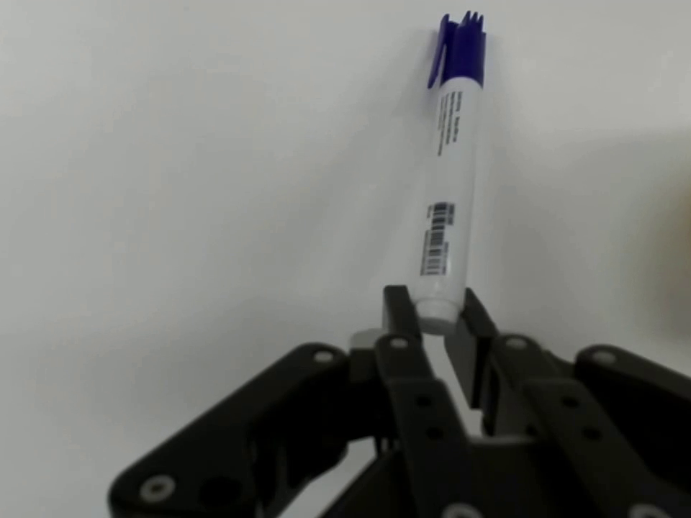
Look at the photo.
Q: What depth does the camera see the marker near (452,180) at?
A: 6.8 in.
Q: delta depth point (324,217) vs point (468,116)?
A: 1.9 in.
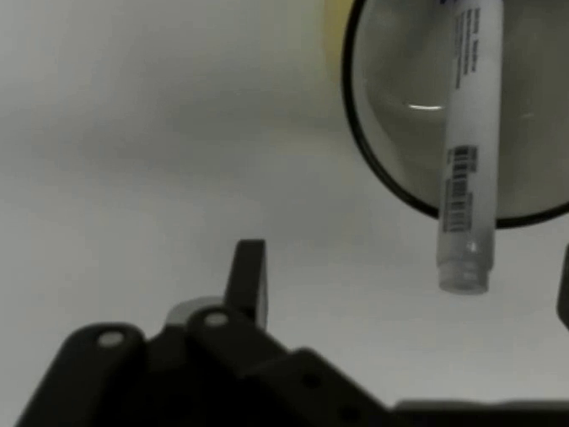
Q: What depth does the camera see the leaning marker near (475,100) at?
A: 6.8 in.
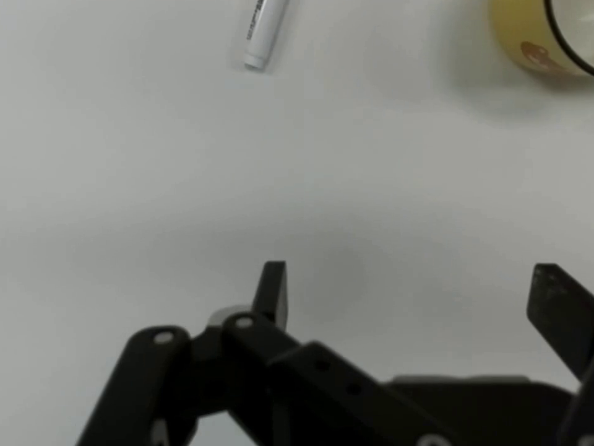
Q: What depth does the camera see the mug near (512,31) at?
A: 9.8 in.
